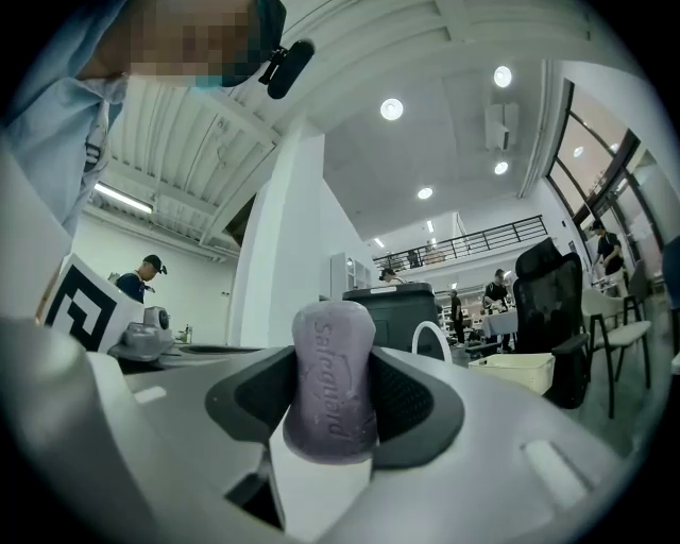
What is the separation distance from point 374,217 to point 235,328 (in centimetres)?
595.1

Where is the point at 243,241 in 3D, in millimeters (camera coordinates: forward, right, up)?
(1464, -952, 275)

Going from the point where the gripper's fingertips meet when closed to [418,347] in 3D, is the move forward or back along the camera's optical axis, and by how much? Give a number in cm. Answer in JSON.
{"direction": "forward", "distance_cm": 54.9}

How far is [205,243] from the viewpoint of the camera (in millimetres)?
2788

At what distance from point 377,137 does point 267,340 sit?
15.332 feet

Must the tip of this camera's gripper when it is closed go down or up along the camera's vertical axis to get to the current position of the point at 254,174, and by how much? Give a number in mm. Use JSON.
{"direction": "up", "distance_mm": 1087}

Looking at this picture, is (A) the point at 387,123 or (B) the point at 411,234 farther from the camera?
(B) the point at 411,234

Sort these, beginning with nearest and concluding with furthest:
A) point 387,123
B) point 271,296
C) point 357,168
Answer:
point 271,296 < point 387,123 < point 357,168

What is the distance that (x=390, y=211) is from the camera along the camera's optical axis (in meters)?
5.718

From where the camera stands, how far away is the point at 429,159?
3.650 m

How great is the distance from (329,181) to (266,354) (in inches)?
209.96

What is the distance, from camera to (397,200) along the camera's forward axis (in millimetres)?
5165

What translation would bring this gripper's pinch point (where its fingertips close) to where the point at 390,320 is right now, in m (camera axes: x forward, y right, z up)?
(0.637, 0.259, -0.197)

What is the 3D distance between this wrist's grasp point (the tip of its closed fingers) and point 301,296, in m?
0.510

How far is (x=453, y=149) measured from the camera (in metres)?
3.187

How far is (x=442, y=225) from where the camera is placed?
5.233 metres

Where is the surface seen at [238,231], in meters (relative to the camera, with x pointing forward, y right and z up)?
(2.545, -1.779, 0.675)

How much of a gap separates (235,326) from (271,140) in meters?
1.698

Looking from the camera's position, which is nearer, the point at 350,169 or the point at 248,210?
the point at 248,210

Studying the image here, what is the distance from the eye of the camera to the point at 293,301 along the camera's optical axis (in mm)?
563

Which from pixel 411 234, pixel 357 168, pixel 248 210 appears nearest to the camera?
pixel 248 210

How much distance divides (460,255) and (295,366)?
6208mm

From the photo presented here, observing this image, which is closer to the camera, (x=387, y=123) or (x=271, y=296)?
(x=271, y=296)

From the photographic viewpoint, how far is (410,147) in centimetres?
340.7

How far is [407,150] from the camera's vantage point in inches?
138.05

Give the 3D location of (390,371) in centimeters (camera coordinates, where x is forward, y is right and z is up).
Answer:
(6.9, 2.5, -5.0)

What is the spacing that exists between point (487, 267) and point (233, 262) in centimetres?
760.5
